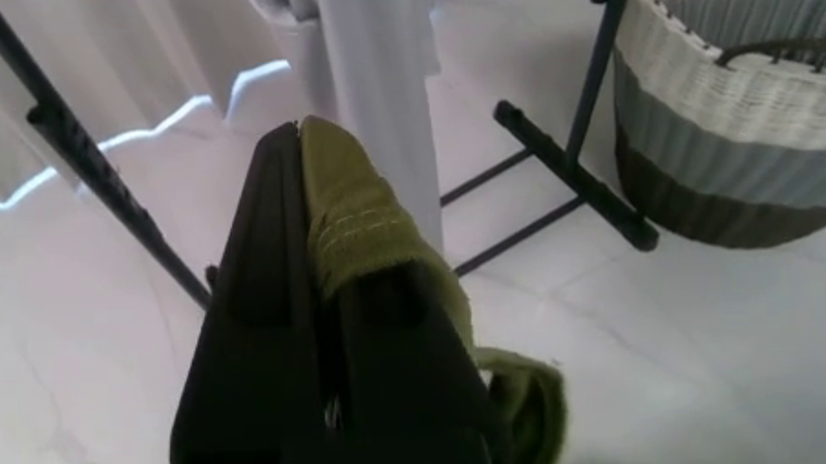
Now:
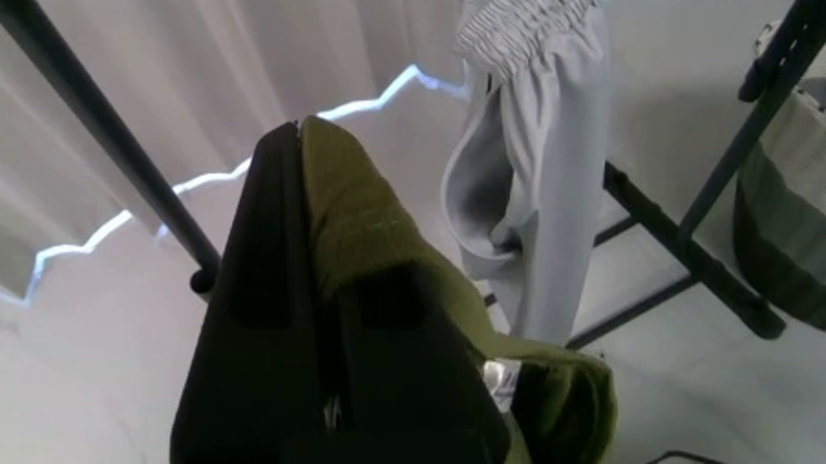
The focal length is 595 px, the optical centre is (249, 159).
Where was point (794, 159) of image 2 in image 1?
[641, 57]
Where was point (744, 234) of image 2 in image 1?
[621, 151]
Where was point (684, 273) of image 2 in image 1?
[572, 196]
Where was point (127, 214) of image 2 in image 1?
[51, 171]
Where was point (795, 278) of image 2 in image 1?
[661, 185]
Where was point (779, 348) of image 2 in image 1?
[654, 258]
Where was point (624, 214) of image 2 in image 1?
[519, 147]
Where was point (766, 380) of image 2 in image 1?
[642, 288]
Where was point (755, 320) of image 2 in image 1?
[633, 233]
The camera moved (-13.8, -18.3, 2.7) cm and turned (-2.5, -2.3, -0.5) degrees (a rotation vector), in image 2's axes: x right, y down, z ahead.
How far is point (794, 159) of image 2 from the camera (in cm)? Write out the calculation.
In image 1: (641, 57)
Lens distortion: small
Corrected for the turn = (641, 57) rotated by (2.5, 2.3, 0.5) degrees = (681, 30)
Parallax in y = 30 − 159 = -129 px
Pixels from centre = 30 − 159 = -129 px
Depth = (focal length × move down − pixels from centre × move ahead) / parallax = (595 × (-18.3) − (-129) × 2.7) / (-129) = (-10888.5 − (-348.3)) / (-129) = -10540.2 / (-129) = 81.7 cm
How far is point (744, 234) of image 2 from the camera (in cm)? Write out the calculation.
In image 1: (621, 151)
Lens distortion: small
Corrected for the turn = (621, 151) rotated by (2.5, 2.3, 0.5) degrees = (656, 128)
Parallax in y = 128 − 234 = -106 px
Pixels from centre = 128 − 159 = -31 px
Depth = (focal length × move down − pixels from centre × move ahead) / parallax = (595 × (-18.3) − (-31) × 2.7) / (-106) = (-10888.5 − (-83.7)) / (-106) = -10804.8 / (-106) = 101.9 cm
